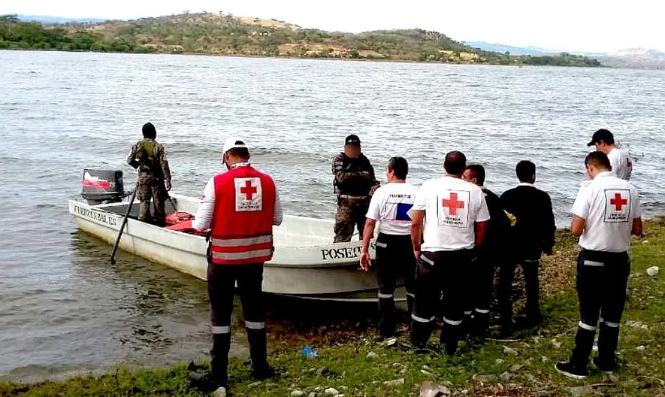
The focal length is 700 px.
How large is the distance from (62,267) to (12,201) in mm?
6637

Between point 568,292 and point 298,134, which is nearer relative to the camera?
point 568,292

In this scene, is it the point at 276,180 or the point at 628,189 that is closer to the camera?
the point at 628,189

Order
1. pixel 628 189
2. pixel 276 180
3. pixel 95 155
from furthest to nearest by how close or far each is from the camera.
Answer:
1. pixel 95 155
2. pixel 276 180
3. pixel 628 189

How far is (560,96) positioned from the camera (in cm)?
7170

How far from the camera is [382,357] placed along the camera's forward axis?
7.06m

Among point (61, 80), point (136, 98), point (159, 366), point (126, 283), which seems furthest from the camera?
point (61, 80)

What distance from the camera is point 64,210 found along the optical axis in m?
17.9

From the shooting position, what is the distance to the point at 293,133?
34.5m

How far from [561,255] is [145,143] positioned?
7569 millimetres

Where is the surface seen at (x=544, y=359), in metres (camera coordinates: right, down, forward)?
(2.04, 1.54, 6.72)

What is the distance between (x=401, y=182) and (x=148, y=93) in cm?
5188

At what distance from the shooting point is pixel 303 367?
23.2 ft

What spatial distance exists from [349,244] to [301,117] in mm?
33479

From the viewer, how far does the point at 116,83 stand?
65.4 metres

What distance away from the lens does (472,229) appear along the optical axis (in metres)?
6.53

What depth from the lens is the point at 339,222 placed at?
30.8ft

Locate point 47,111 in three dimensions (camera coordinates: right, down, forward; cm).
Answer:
(-1639, -499, 4022)

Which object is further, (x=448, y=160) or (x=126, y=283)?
(x=126, y=283)

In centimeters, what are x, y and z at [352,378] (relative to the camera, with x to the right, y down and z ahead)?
(18, 168, 652)

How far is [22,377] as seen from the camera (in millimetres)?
8201

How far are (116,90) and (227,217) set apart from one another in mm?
54923

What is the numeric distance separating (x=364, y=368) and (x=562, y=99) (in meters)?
65.0
